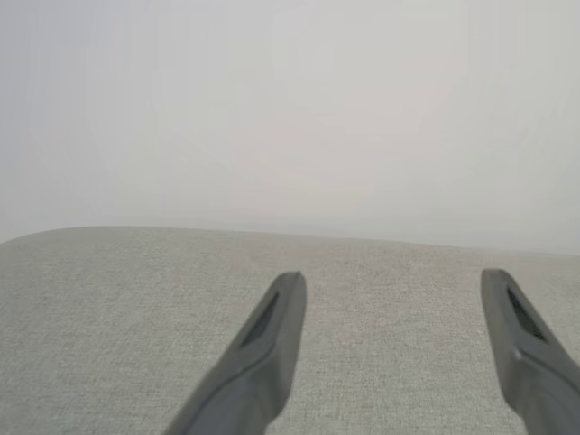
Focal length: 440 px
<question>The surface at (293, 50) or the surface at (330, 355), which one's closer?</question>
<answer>The surface at (330, 355).</answer>
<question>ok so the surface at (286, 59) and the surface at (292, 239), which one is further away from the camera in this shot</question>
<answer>The surface at (286, 59).</answer>
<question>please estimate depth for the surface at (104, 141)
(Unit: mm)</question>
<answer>639 mm.</answer>
